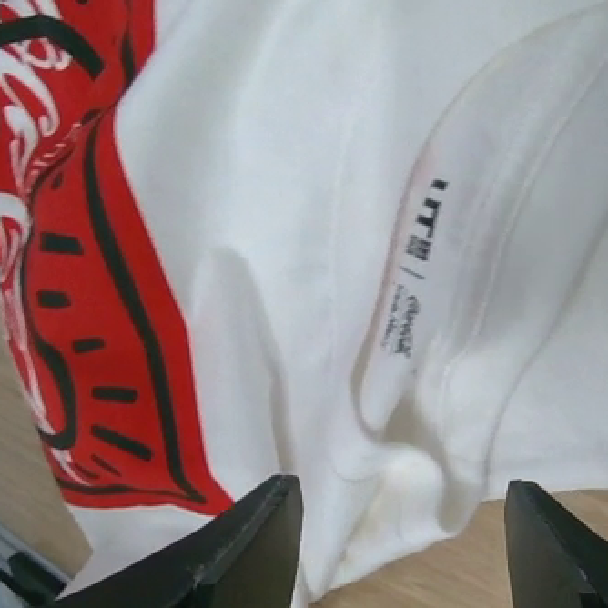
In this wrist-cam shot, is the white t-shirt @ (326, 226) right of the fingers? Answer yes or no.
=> no
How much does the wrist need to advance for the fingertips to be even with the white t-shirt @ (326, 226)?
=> 10.7 cm
